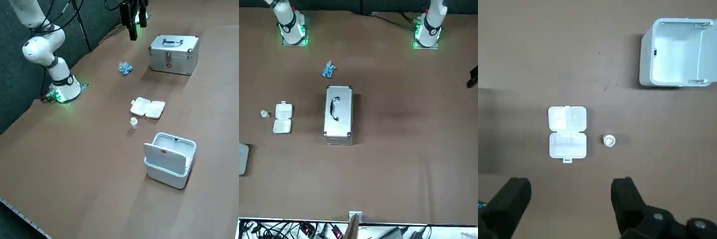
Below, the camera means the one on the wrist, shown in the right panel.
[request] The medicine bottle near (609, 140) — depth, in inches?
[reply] The medicine bottle near (609, 140) is at a depth of 21.4 inches.
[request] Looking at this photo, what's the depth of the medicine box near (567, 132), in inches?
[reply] Measured from the camera, the medicine box near (567, 132) is 22.3 inches away.
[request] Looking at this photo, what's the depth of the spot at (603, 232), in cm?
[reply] The spot at (603, 232) is at a depth of 63.0 centimetres.
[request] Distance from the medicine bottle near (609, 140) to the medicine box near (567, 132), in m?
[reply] The medicine box near (567, 132) and the medicine bottle near (609, 140) sit about 0.124 metres from each other.
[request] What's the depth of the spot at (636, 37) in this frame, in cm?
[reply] The spot at (636, 37) has a depth from the camera of 55.8 centimetres.
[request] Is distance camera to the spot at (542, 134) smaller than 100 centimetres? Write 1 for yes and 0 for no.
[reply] 1
